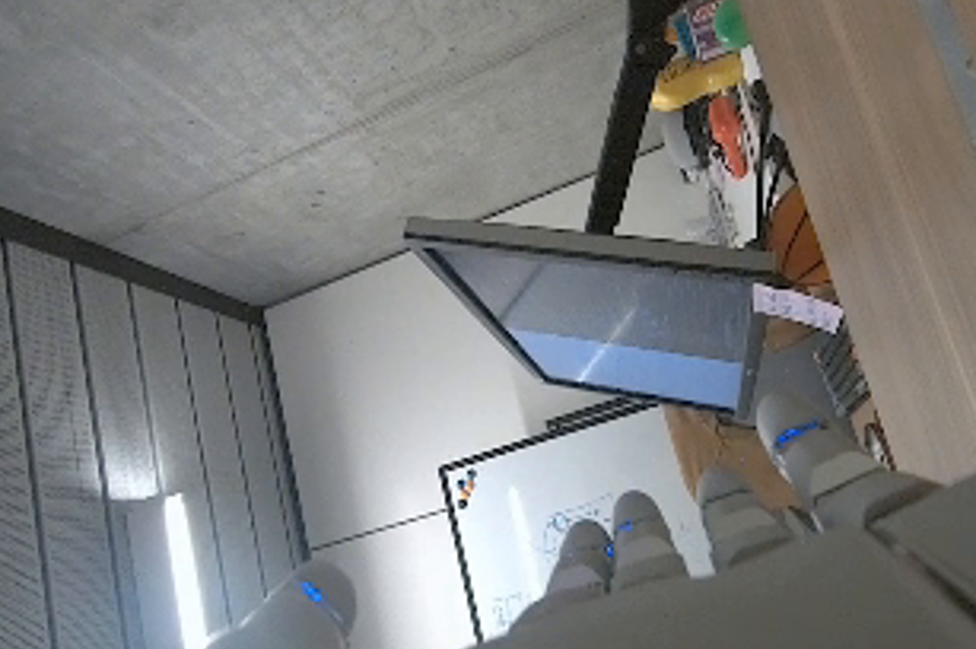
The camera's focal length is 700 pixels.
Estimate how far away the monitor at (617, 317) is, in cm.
81.5
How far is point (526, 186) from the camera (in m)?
2.36
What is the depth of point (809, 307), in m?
0.66
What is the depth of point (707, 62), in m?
1.23
